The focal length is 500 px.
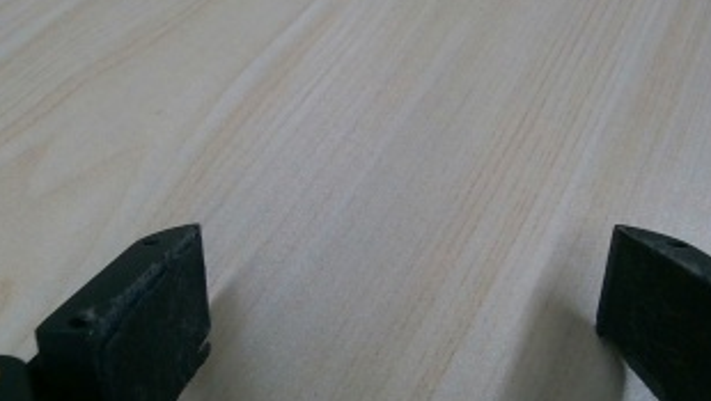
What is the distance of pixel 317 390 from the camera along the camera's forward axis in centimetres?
9.6

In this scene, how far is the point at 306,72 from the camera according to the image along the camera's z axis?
13.7cm

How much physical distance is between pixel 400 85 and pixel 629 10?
0.250 feet

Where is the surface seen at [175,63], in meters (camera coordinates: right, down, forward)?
(-0.050, -0.038, 0.139)

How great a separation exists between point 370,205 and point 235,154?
0.036 meters

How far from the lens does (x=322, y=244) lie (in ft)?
0.366

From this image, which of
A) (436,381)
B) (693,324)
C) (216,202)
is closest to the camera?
(693,324)

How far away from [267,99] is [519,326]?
0.083 m

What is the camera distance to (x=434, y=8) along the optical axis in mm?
150

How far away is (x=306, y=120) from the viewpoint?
0.129 meters

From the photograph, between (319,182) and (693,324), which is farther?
(319,182)

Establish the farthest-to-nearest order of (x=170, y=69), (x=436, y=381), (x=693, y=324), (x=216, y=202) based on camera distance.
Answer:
(x=170, y=69)
(x=216, y=202)
(x=436, y=381)
(x=693, y=324)

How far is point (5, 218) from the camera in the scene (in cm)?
11.5

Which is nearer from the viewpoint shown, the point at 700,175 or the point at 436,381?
the point at 436,381

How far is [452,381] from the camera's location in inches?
3.81

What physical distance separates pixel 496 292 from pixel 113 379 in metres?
0.075

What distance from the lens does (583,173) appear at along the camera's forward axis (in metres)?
0.121

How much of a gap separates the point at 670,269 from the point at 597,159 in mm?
55

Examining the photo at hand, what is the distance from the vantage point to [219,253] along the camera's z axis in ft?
0.362

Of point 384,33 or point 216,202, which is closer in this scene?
point 216,202

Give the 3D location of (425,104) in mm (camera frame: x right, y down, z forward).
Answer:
(18, -25, 131)

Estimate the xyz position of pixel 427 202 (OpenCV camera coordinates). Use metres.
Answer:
(0.017, 0.001, 0.117)

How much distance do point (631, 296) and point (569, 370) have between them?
24mm
